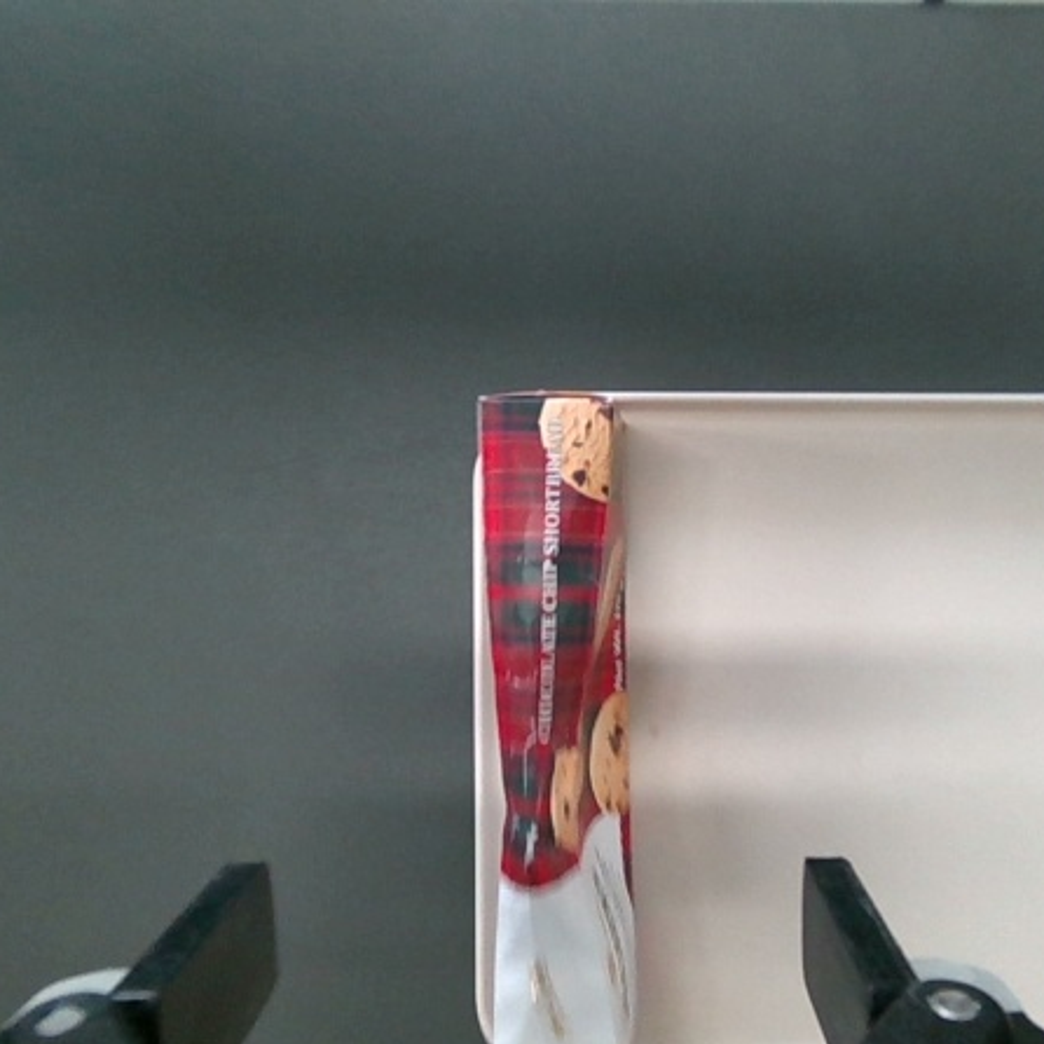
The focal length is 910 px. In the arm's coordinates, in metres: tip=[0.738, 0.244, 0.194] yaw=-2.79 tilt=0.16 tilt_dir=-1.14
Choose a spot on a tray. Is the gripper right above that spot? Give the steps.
Tray: at (1000, 654)
Going straight down, the gripper lands at: (562, 746)
Offset right in the picture ≈ 0.168 m
Offset up in the picture ≈ 0.019 m
Picture right, in the arm's axes = (cos(yaw), sin(yaw)) = (cos(-2.79), sin(-2.79)) = (-0.939, -0.344)
Picture up, in the arm's axes = (-sin(yaw), cos(yaw)) = (0.344, -0.939)
Move = offset right · picture right + offset up · picture up = 0.168 · (-0.939, -0.344) + 0.019 · (0.344, -0.939) = (-0.151, -0.076) m
Target = tip + move = (0.738, 0.244) + (-0.151, -0.076) = (0.587, 0.168) m
Length of the move = √((-0.151)² + (-0.076)²) = 0.169 m
Lined up (within 0.02 m)? 0.169 ≥ 0.02, so no
